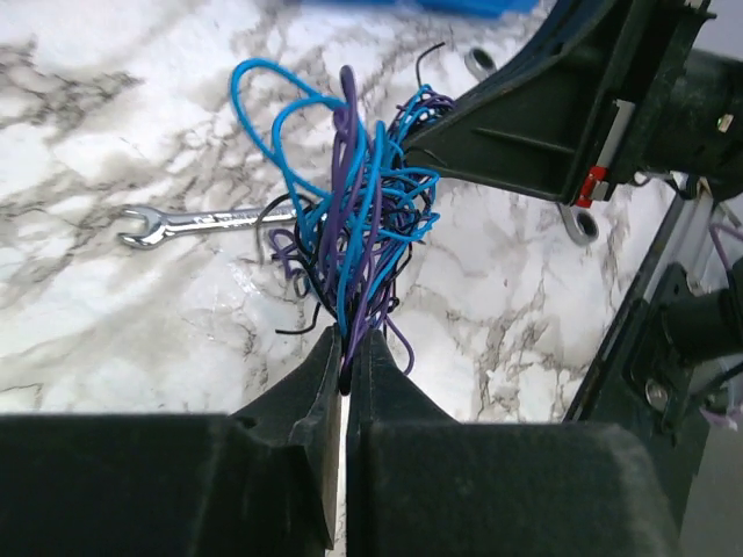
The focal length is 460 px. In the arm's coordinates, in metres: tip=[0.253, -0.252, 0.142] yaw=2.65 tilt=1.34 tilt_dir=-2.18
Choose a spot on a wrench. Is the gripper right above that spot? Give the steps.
Wrench: at (164, 226)
Spot straight below the gripper: (259, 405)
Offset right in the image ≈ -0.066 m
Offset up in the image ≈ 0.093 m
Image right, in the arm's axes = (cos(yaw), sin(yaw)) = (cos(2.65), sin(2.65)) = (-0.882, 0.472)
Image up, in the arm's axes = (-sin(yaw), cos(yaw)) = (-0.472, -0.882)
Move = offset right × image right + offset up × image up = -0.066 × (-0.882, 0.472) + 0.093 × (-0.472, -0.882) = (0.014, -0.113) m
Target = tip + move = (0.253, -0.252) + (0.014, -0.113) = (0.267, -0.365) m
Distance to move = √(0.014² + (-0.113)²) = 0.114 m
Lined up (within 0.02 m)? 0.114 ≥ 0.02, so no
